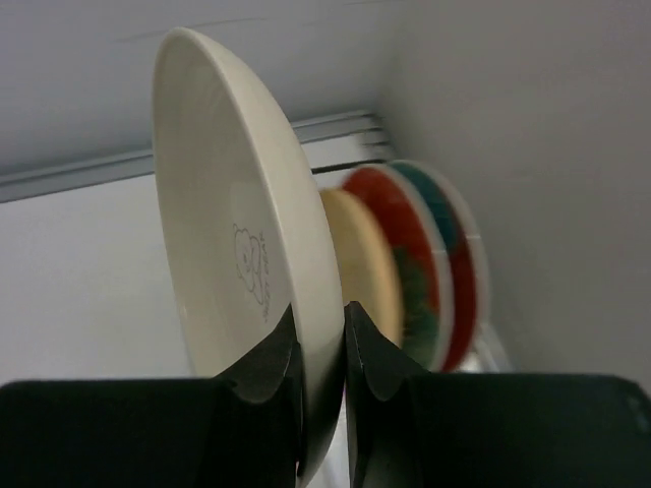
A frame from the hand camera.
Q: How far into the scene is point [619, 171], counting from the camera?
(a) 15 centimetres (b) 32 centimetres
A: (b)
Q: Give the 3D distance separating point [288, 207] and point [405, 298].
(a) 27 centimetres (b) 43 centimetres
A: (a)
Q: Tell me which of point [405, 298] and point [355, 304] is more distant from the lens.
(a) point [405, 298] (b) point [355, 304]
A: (a)
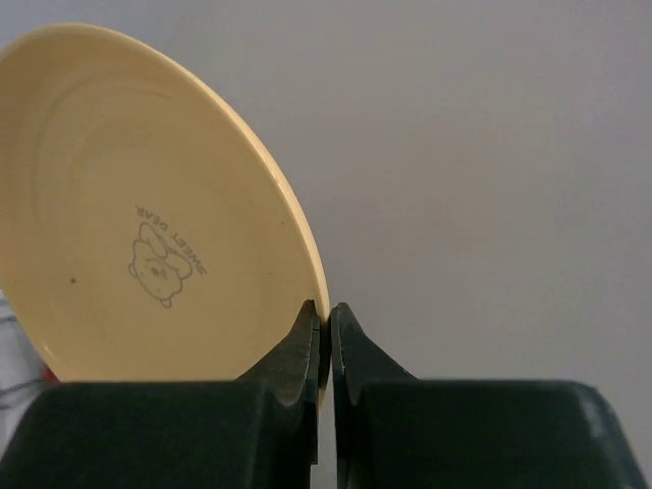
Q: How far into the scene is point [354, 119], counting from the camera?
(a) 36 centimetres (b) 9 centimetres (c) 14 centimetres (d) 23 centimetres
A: (a)
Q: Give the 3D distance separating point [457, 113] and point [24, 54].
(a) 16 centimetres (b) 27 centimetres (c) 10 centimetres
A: (b)
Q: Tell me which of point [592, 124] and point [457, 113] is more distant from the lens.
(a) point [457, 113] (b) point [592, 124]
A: (a)
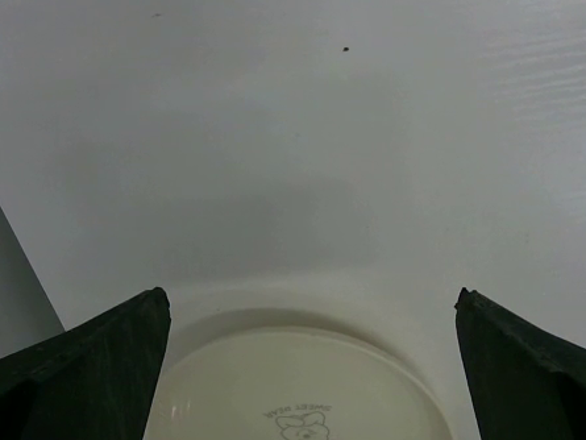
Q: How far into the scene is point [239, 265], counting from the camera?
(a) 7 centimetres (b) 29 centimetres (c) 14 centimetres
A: (b)
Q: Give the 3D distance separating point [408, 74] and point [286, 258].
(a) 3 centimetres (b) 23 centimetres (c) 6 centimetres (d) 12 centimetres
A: (d)
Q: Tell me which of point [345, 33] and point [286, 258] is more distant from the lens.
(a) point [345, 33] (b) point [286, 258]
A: (b)
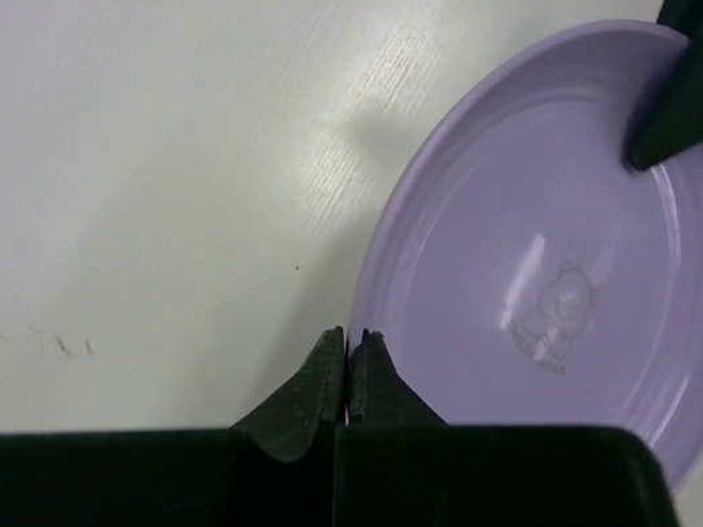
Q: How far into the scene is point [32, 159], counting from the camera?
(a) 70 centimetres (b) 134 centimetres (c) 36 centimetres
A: (c)
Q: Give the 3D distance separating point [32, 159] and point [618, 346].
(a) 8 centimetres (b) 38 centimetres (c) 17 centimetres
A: (b)
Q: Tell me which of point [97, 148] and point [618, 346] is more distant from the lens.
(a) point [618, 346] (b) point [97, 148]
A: (b)
